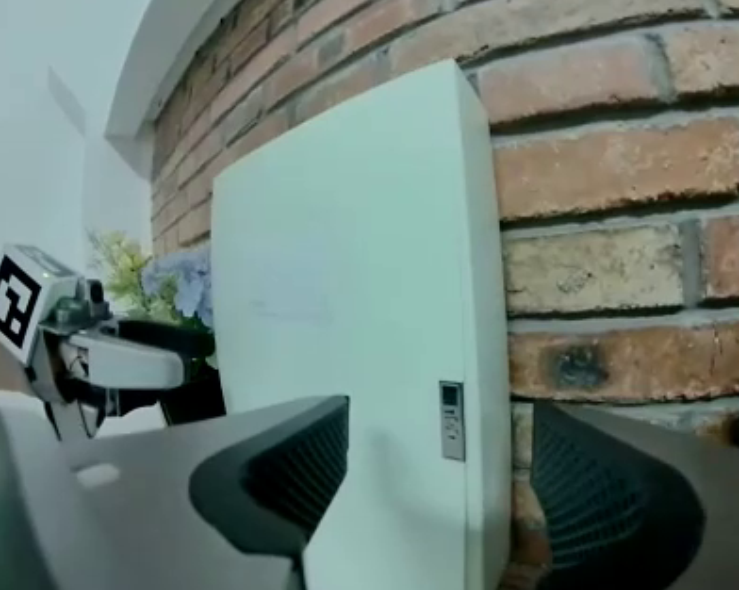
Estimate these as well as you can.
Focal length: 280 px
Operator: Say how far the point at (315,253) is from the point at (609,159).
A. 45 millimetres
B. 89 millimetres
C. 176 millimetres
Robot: C.
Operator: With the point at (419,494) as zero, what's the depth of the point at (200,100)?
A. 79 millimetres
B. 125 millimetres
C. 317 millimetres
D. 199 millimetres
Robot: C.
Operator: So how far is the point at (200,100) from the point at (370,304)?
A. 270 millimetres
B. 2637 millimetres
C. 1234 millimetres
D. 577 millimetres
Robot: D.
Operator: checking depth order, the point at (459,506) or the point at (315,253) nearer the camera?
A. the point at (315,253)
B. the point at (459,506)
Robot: B.
